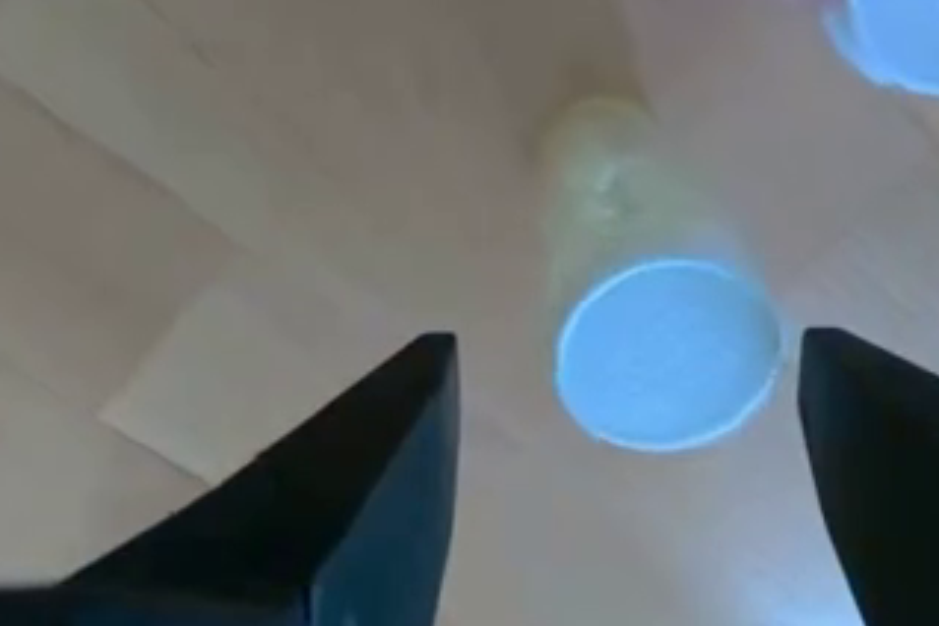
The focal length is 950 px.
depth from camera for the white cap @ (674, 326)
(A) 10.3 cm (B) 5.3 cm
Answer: (A) 10.3 cm
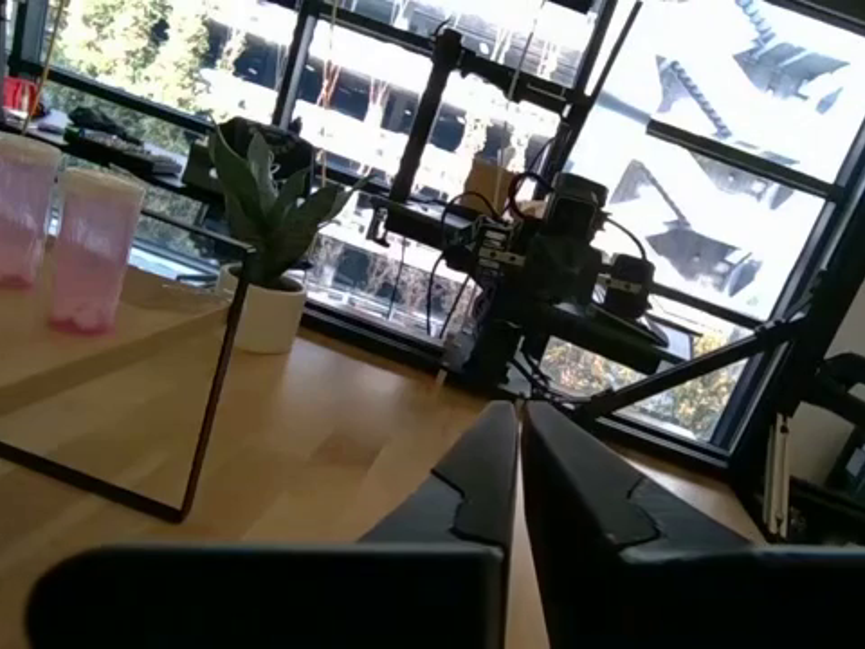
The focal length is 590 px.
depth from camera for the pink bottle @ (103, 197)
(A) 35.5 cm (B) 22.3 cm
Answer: (B) 22.3 cm
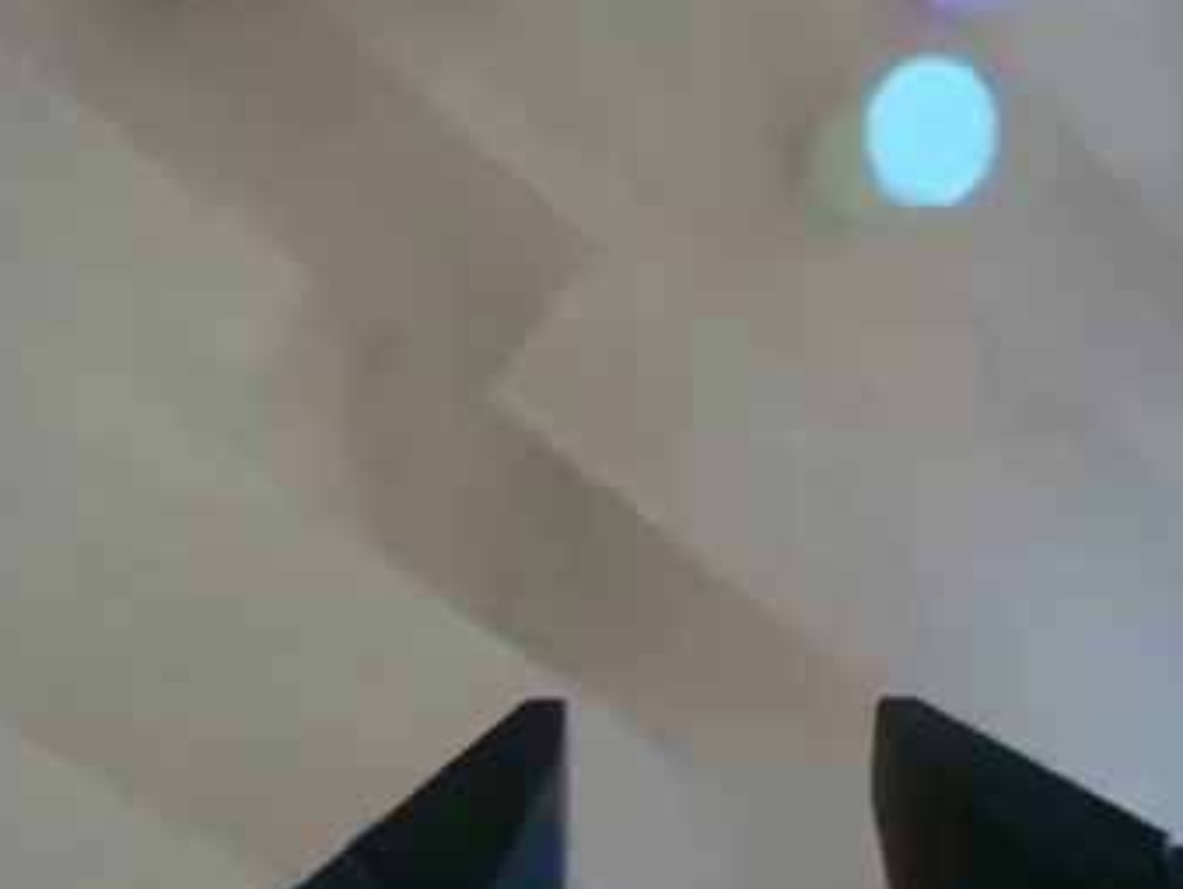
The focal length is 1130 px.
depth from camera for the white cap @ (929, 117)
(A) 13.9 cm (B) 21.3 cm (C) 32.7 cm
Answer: (B) 21.3 cm
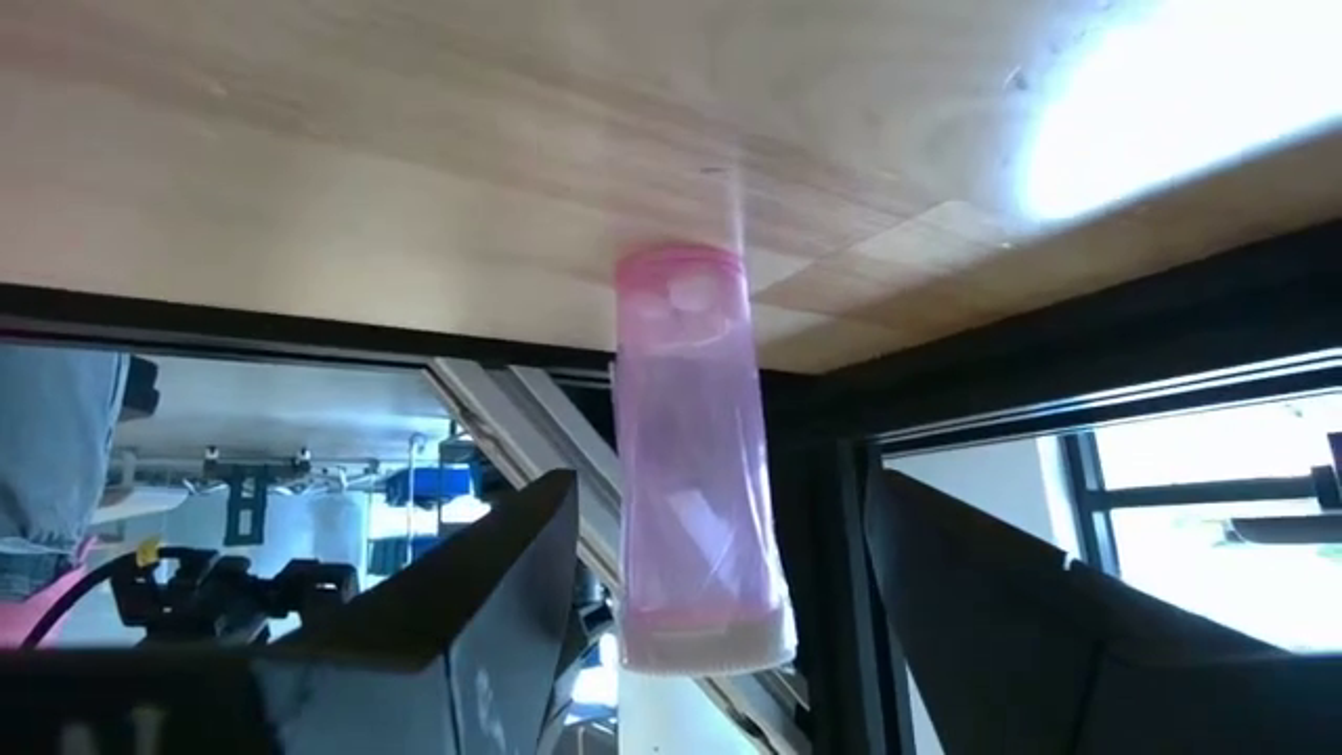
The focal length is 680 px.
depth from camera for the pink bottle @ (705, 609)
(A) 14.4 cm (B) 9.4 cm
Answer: (B) 9.4 cm
